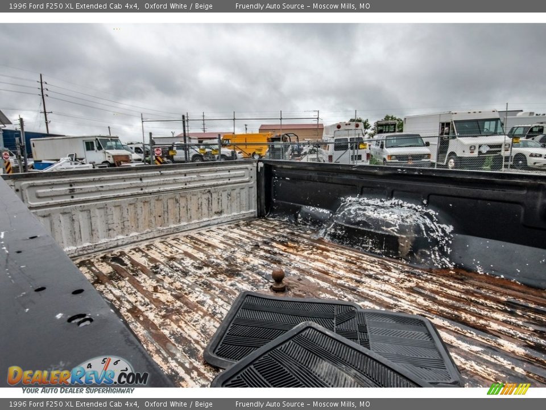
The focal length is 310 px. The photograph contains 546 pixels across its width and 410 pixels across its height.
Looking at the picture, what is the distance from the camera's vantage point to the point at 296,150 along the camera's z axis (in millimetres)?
15547

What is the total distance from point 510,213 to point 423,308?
1.32 m

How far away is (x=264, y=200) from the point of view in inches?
206

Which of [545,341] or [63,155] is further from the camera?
[63,155]

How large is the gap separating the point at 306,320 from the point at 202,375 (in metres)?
0.82

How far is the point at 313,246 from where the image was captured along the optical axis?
3777mm

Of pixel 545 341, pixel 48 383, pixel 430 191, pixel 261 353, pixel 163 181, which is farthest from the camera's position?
pixel 163 181

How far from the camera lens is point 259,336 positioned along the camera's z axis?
206 cm

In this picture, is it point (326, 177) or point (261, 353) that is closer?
point (261, 353)

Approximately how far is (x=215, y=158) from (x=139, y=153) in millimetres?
17570

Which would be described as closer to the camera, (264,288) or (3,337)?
(3,337)

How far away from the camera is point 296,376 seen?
1.49 meters

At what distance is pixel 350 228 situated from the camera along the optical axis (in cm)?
374

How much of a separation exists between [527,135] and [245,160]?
60.6 ft

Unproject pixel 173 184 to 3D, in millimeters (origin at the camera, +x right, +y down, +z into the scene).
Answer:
(-1370, -279, 4285)

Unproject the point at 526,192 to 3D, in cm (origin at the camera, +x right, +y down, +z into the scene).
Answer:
(226, -11, 276)

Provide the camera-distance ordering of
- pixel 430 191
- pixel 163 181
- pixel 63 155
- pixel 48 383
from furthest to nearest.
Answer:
pixel 63 155, pixel 163 181, pixel 430 191, pixel 48 383

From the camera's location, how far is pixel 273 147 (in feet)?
55.6

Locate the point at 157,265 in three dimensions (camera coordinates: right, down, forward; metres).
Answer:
(-1.22, 0.63, 3.26)

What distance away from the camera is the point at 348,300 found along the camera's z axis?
2547 millimetres

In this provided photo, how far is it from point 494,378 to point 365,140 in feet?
30.3

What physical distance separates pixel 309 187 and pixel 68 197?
120 inches

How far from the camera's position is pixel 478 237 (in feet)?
9.93
